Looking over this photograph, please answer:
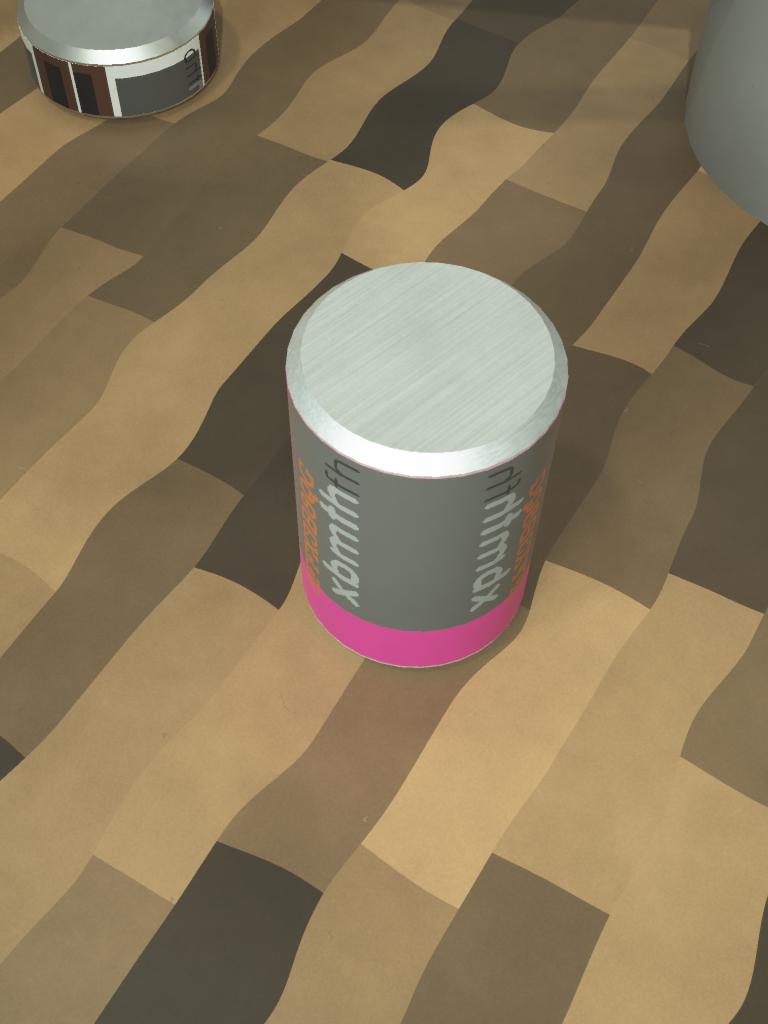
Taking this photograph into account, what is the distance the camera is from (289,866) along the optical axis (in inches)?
13.85

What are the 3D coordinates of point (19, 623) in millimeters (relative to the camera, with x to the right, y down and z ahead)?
(-118, 36, 395)

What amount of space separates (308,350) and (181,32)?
26.7 centimetres

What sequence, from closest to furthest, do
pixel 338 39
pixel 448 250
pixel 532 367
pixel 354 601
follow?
pixel 532 367, pixel 354 601, pixel 448 250, pixel 338 39

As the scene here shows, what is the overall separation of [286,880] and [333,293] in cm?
16.6

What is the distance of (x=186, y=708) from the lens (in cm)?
37.9

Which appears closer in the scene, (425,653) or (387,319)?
(387,319)

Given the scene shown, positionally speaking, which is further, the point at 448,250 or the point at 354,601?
the point at 448,250

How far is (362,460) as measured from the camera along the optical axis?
30.2 centimetres

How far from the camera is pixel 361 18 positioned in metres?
0.583

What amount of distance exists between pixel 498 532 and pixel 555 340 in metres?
0.053

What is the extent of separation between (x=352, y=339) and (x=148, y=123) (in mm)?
269

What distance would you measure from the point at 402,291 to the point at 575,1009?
0.199 m

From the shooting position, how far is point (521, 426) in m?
0.304

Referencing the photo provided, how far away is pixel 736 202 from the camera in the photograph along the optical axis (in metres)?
0.513

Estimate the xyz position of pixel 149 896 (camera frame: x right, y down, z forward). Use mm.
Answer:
(-66, 109, 346)

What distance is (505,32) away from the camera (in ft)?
1.898

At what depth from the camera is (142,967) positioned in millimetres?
335

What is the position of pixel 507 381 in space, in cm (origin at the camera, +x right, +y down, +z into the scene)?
(3.2, -3.3, 31.2)

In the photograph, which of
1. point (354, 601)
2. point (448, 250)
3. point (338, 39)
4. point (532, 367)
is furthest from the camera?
point (338, 39)

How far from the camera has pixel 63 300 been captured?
1.563 feet

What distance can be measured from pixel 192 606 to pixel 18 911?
107 millimetres

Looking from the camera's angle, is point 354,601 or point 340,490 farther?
point 354,601
